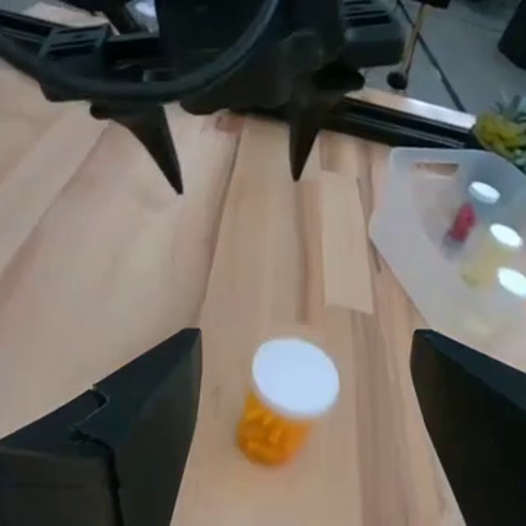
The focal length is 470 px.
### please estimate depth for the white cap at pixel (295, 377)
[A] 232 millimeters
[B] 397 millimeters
[A] 232 millimeters

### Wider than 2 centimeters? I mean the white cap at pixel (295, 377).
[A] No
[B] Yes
[B] Yes

